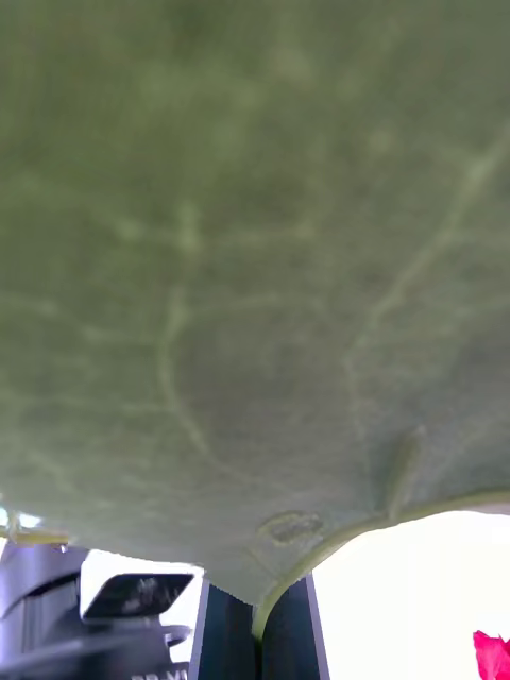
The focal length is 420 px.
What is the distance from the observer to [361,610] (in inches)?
14.73

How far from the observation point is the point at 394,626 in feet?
1.160

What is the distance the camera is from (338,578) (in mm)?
406

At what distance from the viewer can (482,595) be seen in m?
0.347

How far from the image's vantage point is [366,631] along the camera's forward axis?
35.8cm

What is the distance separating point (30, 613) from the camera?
0.207 m

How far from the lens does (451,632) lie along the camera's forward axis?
1.096ft

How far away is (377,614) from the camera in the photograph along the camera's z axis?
1.199 feet

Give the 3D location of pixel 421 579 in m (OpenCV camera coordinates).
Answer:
(0.156, 0.217, 0.376)

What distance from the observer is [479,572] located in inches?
14.27

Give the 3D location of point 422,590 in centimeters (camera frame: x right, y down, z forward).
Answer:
(15.4, 22.2, 36.8)
